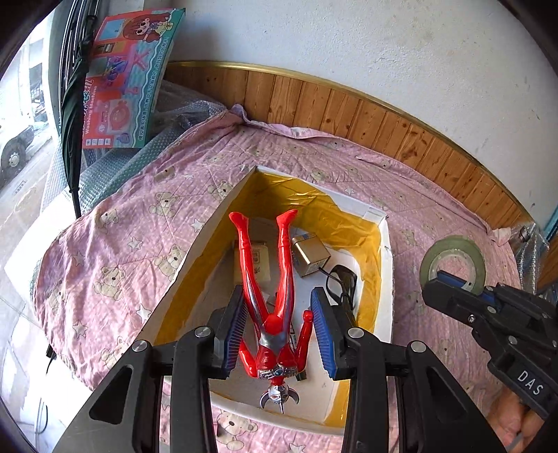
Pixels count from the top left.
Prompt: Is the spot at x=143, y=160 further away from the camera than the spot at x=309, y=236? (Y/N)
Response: Y

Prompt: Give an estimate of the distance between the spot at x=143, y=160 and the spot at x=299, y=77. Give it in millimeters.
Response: 516 mm

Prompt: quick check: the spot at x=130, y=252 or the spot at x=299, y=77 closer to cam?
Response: the spot at x=130, y=252

